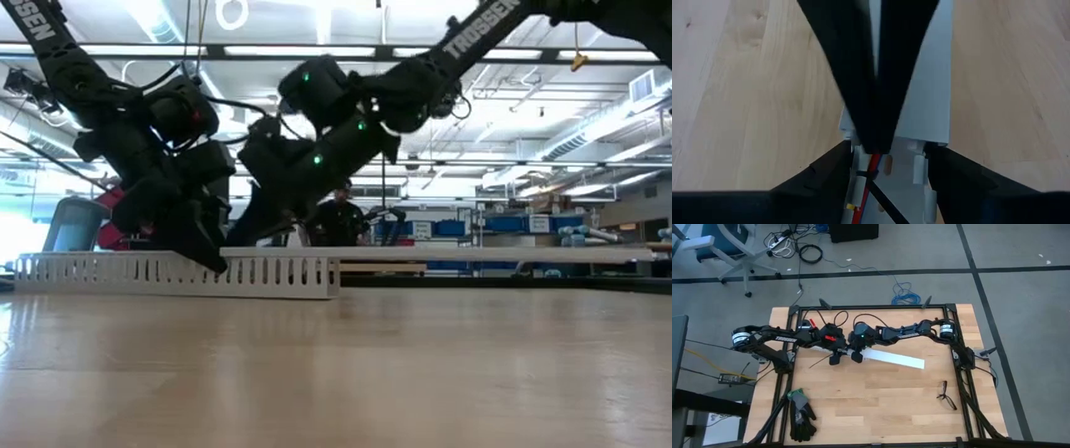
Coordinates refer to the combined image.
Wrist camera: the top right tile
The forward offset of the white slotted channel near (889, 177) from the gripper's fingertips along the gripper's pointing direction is 0.9cm.
